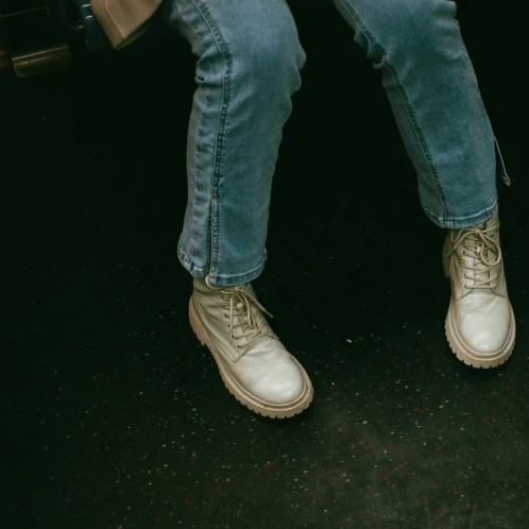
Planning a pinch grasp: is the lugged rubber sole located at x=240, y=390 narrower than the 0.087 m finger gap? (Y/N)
N.

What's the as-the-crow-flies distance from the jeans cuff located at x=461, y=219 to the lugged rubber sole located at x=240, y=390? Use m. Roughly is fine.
0.5

